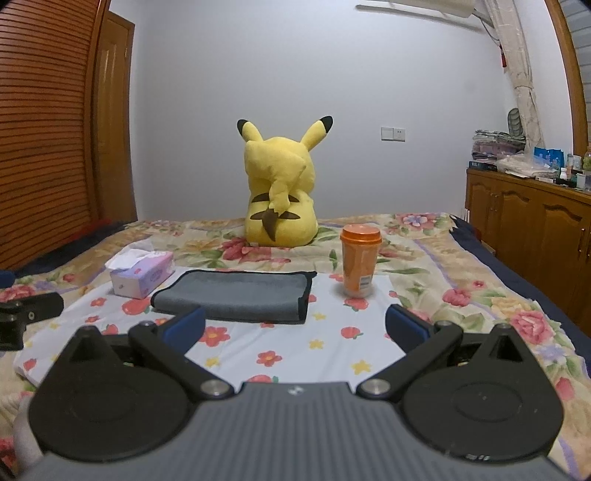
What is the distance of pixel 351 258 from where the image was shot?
0.510 meters

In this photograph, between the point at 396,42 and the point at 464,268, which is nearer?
the point at 464,268

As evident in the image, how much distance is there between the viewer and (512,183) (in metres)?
1.134

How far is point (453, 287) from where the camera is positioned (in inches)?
22.69

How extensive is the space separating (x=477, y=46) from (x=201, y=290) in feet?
7.801

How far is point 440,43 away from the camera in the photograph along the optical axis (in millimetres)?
1386

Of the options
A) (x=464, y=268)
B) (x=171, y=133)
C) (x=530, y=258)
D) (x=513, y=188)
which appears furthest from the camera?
(x=171, y=133)

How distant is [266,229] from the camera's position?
820 mm

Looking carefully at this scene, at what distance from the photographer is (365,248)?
48.8cm

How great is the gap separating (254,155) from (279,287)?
434 millimetres

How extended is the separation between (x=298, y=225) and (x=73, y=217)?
0.869 metres

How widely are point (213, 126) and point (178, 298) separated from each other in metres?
1.588

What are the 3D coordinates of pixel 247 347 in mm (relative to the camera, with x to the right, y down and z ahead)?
(-76, 157, 388)

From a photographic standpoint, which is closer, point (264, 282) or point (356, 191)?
point (264, 282)

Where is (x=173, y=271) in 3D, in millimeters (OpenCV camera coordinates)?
(-314, 72, 639)

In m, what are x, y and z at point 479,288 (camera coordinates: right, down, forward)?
(0.437, 0.110, 0.547)

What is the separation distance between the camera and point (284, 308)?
1.476 ft

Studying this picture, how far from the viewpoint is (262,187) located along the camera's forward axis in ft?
2.781

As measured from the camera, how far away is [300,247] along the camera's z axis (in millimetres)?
833

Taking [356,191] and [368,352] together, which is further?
[356,191]

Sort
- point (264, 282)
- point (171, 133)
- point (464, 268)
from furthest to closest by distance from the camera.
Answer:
point (171, 133), point (464, 268), point (264, 282)

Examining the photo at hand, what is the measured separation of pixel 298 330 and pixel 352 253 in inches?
6.89

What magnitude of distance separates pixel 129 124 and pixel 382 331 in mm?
2235
